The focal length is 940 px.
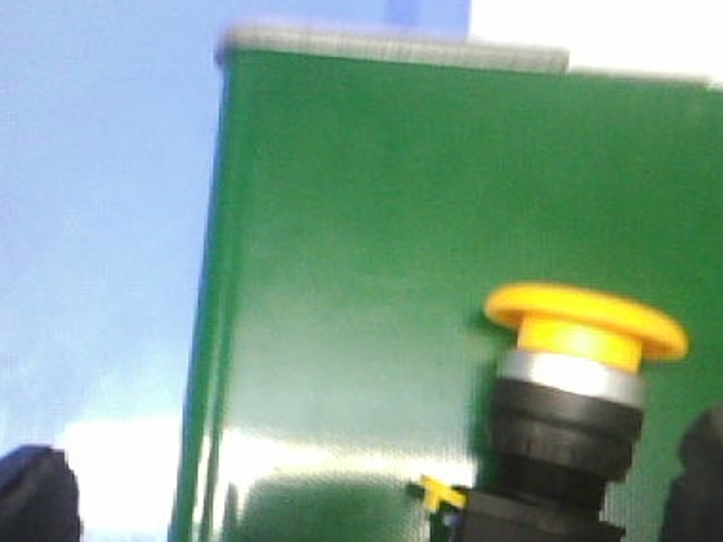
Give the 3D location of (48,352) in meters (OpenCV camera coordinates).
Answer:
(-0.086, 0.023, 0.260)

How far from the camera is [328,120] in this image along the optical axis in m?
0.201

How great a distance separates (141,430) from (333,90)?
11.1 cm

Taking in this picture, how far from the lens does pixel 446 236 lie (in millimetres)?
196

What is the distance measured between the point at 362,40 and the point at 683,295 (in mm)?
86

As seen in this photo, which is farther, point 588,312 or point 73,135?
point 73,135

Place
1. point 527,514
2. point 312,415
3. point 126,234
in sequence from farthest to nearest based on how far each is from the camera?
point 126,234 → point 312,415 → point 527,514

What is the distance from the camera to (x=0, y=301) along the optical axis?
10.35 inches

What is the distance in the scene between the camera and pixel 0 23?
28.0cm

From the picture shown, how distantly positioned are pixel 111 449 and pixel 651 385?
14.4 centimetres

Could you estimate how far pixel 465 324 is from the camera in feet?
0.631

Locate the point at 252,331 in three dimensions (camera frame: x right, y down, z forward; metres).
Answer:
(-0.022, 0.013, 0.193)

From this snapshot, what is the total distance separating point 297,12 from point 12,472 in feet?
0.661

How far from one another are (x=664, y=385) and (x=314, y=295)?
0.074 m

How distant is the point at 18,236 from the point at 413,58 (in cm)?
13.0

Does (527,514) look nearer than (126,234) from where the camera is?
Yes

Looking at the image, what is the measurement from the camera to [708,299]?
0.193 metres

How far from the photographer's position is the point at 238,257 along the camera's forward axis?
7.71 inches

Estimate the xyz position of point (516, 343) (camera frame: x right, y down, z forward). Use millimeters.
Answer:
(31, 15, 187)

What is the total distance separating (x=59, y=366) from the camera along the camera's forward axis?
0.849 feet

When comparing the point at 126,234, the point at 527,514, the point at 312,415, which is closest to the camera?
the point at 527,514

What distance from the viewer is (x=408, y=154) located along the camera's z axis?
200 millimetres

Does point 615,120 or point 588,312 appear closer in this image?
point 588,312
